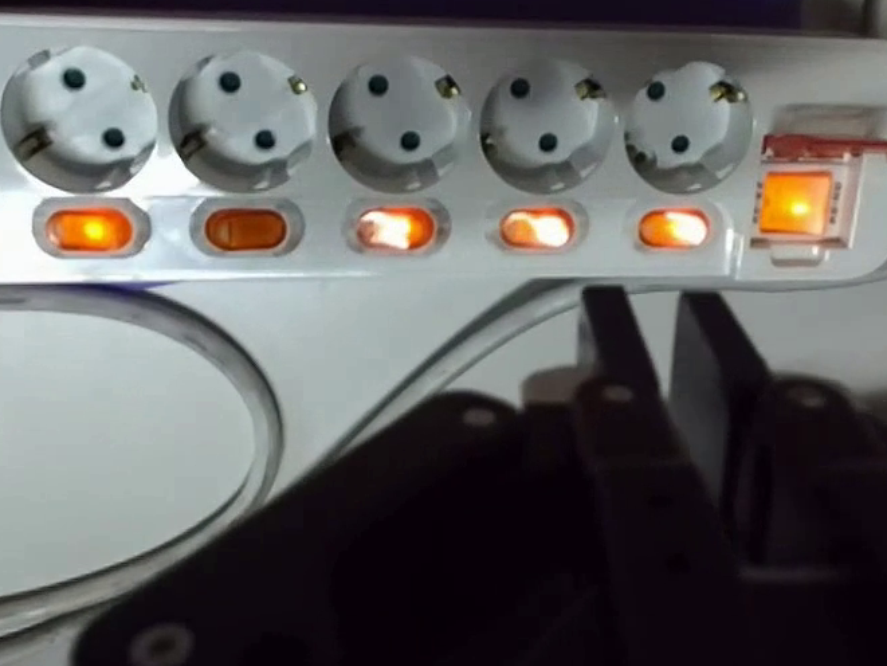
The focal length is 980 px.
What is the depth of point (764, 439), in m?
0.124
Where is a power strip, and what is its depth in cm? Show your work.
Pixel: (36, 148)
Opposite edges: (352, 23), (352, 275)
Apparent span = 275 - 23 = 252 px
Real span ≈ 7.3 cm
Depth = focal length * real span / apparent span = 980 * 7.3 / 252 = 28.4 cm
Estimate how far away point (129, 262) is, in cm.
27.9
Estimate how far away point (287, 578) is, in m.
0.092
